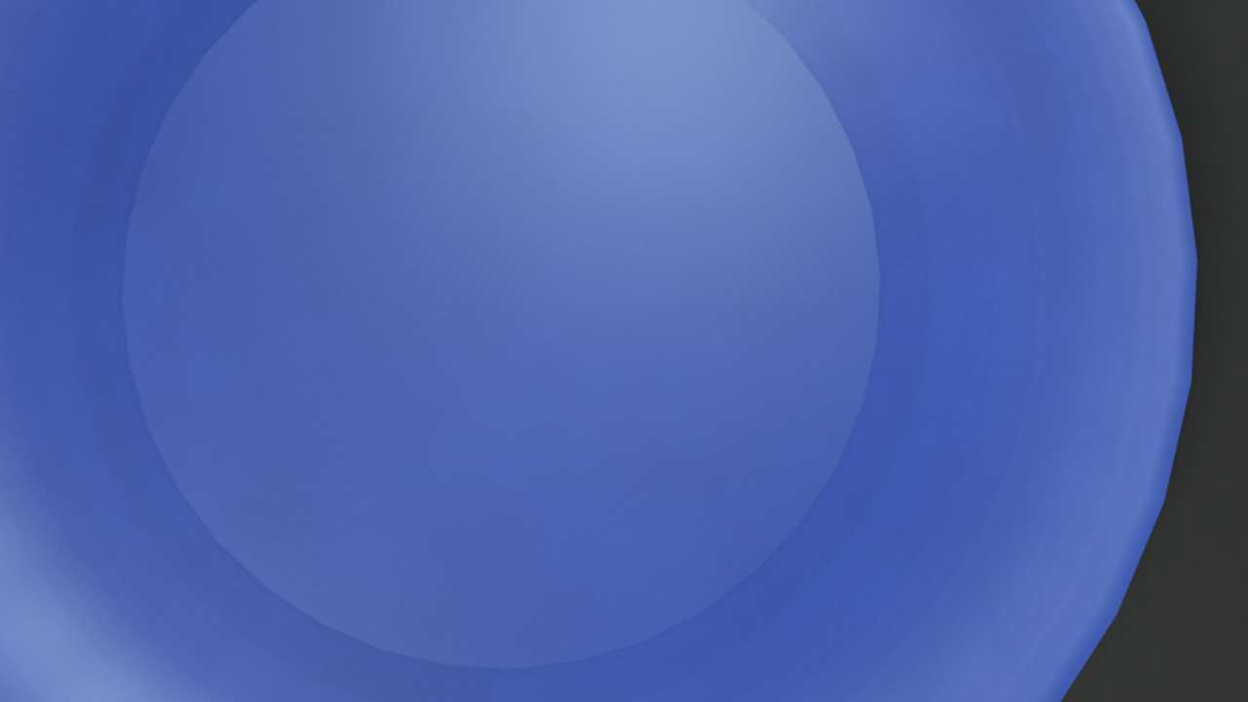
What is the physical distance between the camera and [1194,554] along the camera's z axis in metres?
0.29

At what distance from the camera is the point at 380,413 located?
282 millimetres

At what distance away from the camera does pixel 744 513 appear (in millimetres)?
282

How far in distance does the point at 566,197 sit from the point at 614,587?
60 millimetres

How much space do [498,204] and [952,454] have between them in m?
0.08

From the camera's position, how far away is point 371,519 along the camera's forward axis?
0.28 meters

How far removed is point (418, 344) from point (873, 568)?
0.08 metres

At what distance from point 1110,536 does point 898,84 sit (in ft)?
0.24

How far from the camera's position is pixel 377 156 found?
283mm

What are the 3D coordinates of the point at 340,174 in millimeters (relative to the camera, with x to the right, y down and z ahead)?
(-44, -27, 283)

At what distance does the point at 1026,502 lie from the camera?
271mm

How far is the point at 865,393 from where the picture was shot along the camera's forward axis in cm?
28.2

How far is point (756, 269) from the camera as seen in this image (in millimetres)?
282

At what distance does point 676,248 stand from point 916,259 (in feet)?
0.12

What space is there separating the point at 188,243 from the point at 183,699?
0.227 feet

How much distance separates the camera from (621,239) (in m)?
0.28

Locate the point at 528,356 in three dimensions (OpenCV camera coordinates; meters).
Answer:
(-0.015, 0.001, 0.282)

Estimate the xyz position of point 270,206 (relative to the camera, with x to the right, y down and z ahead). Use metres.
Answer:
(-0.054, -0.022, 0.283)
